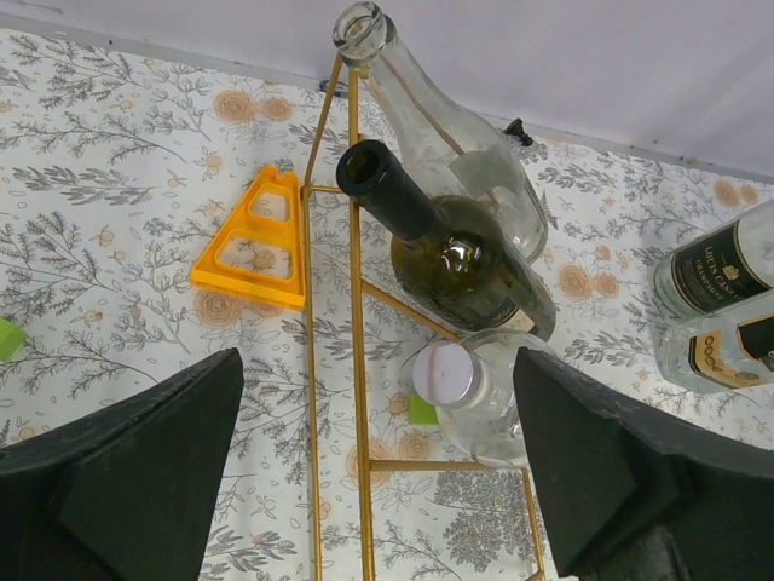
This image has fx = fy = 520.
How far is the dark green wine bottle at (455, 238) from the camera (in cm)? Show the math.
Real size ≈ 6.9 cm
Edges: (399, 280), (489, 213)
Size in the image = sqrt((489 - 399)^2 + (280 - 213)^2) = 112 px
Distance = focal length * real size / size in the image = 520 * 6.9 / 112 = 32.0 cm
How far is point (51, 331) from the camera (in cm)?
39.5
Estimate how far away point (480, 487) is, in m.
0.449
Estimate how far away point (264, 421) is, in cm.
41.7
